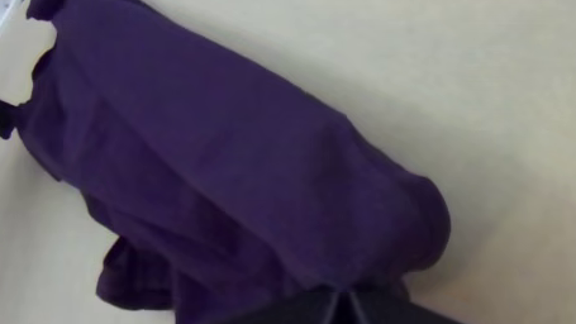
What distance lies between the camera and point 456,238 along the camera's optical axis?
0.20 metres

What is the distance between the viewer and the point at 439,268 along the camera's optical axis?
7.66 inches

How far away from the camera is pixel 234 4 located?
331mm

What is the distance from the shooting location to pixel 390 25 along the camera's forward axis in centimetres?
25.7

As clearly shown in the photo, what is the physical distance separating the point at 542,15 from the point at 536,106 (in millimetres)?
63

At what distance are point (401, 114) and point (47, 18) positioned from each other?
40.4 centimetres

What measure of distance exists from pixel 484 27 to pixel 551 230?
124 millimetres

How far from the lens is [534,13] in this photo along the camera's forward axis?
0.21m

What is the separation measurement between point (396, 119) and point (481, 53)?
0.06 meters

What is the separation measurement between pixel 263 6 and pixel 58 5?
10.12 inches

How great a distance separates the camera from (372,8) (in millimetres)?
268

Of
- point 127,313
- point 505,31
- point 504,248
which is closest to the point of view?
point 504,248

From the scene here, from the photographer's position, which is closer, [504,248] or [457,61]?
[504,248]

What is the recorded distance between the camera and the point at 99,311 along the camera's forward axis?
11.26 inches

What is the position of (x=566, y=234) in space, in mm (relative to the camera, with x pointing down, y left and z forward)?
(34, -129, 170)

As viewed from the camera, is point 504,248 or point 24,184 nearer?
point 504,248

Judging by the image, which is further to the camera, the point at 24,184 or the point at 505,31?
the point at 24,184

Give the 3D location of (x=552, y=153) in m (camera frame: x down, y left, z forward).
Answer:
(-0.005, -0.130, 0.186)

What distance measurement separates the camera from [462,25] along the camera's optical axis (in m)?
0.23

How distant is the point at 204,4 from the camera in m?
0.35

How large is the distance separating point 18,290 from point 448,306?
0.38m

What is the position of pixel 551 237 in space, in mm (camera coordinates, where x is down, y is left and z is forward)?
(35, -122, 174)

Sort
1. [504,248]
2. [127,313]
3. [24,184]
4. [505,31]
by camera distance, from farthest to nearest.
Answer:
[24,184] → [127,313] → [505,31] → [504,248]
